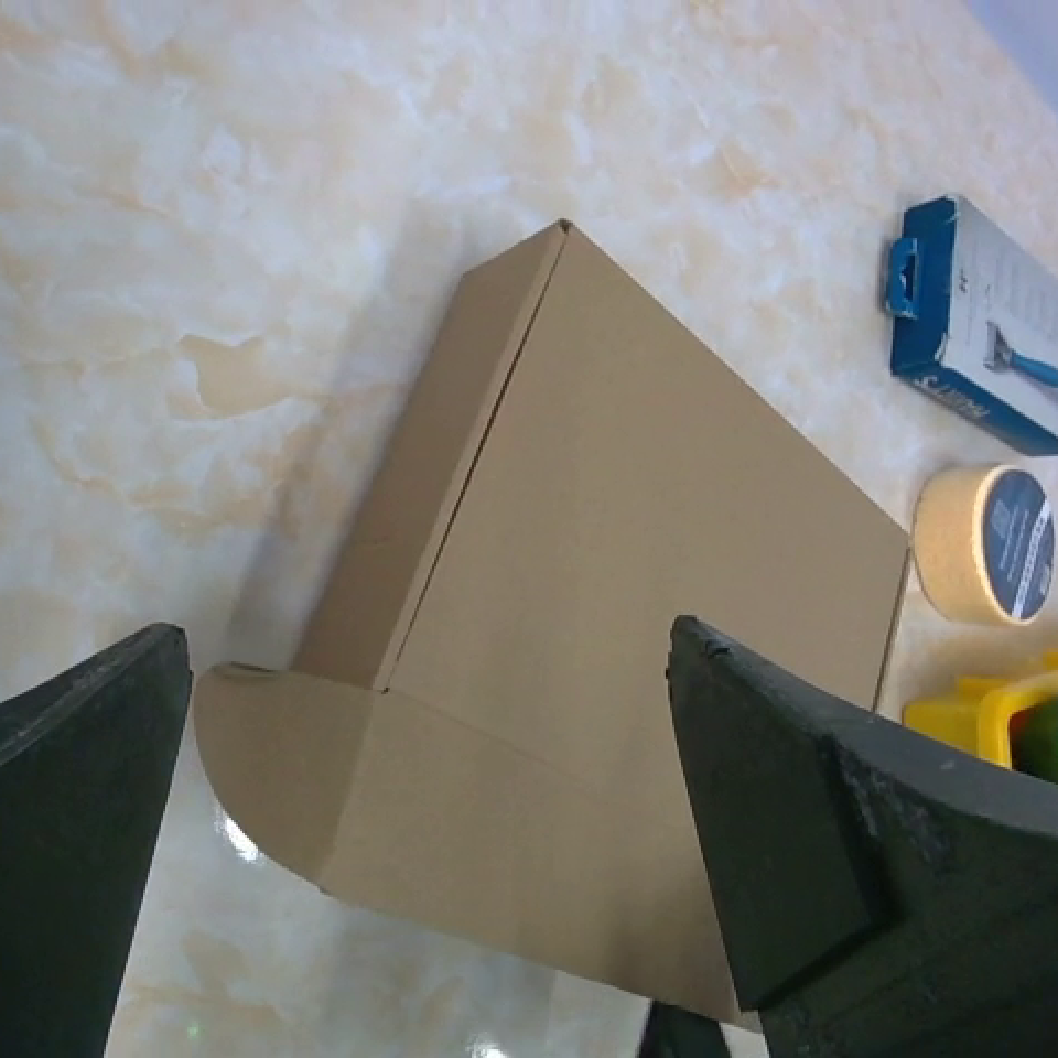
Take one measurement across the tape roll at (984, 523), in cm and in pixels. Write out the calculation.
Real size ≈ 9.6 cm
Edges: (984, 468), (984, 622)
Size in the image = 622 - 468 = 154 px
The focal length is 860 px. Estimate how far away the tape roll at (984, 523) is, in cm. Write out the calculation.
Depth = focal length · real size / size in the image = 860 · 9.6 / 154 = 53.6 cm
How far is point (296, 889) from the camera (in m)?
0.309
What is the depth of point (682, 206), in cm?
43.7
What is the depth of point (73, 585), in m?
0.273
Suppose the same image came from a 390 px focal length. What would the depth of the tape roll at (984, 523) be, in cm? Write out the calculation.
Depth = focal length · real size / size in the image = 390 · 9.6 / 154 = 24.3 cm
